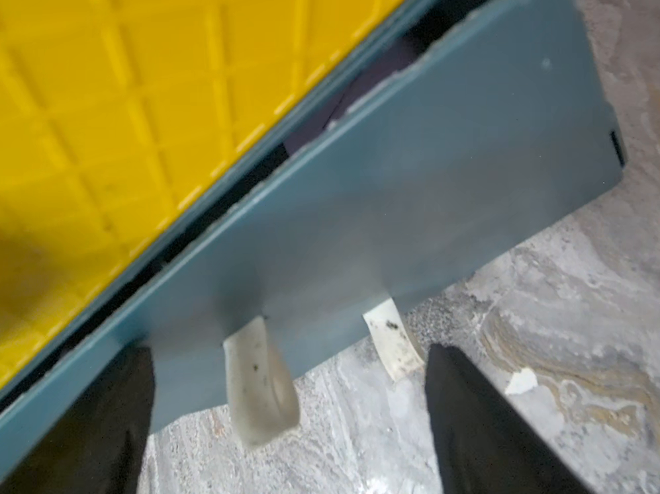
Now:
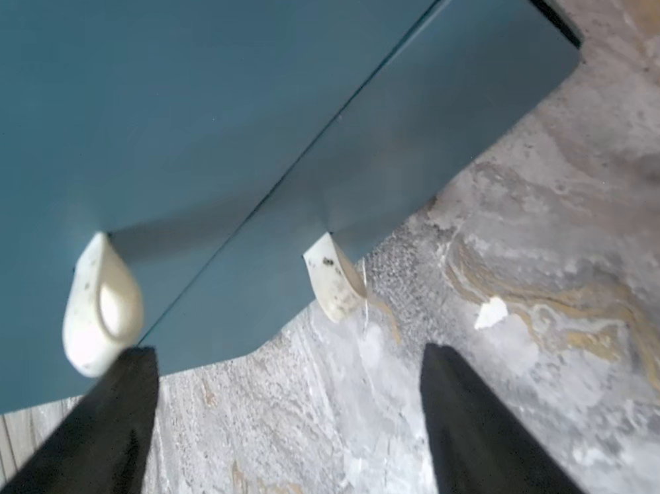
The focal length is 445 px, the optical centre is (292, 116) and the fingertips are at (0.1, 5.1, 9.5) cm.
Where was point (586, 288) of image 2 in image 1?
[610, 371]
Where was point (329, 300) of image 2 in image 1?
[392, 361]
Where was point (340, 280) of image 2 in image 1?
[404, 344]
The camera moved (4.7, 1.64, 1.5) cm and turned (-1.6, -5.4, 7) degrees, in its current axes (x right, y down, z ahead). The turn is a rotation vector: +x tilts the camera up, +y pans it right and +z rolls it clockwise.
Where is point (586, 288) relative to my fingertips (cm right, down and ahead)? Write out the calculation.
In image 1: (610, 371)
Lens distortion: small
Corrected for the turn = (610, 371) rotated by (1.6, 5.4, -7) degrees = (703, 329)
Parallax in x = 703 - 586 = 117 px
Pixels from centre = 703 - 292 = 411 px
Depth = (focal length · move right - pixels from centre · move ahead) / parallax = (445 · 4.7 - 411 · 1.5) / 117 = (2091.5 - 616.5) / 117 = 1475 / 117 = 12.6 cm
Right of the camera ≈ 8.4 cm
Down from the camera ≈ 4.6 cm
From the fingertips = (right, down, depth) - fingertips = (8.4, 4.6, 12.6) - (0.1, 5.1, 9.5) = (8.3, -0.5, 3.1) cm
Is that point where the fingertips would close? no
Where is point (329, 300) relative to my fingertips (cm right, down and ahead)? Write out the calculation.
In image 1: (392, 361)
Lens distortion: small
Corrected for the turn = (392, 361) rotated by (1.6, 5.4, -7) degrees = (464, 335)
Parallax in x = 464 - 329 = 135 px
Pixels from centre = 464 - 292 = 172 px
Depth = (focal length · move right - pixels from centre · move ahead) / parallax = (445 · 4.7 - 172 · 1.5) / 135 = (2091.5 - 258) / 135 = 1833.5 / 135 = 13.6 cm
Right of the camera ≈ 1.1 cm
Down from the camera ≈ 5.3 cm
From the fingertips = (right, down, depth) - fingertips = (1.1, 5.3, 13.6) - (0.1, 5.1, 9.5) = (1.0, 0.2, 4.1) cm
Is that point where the fingertips would close? no
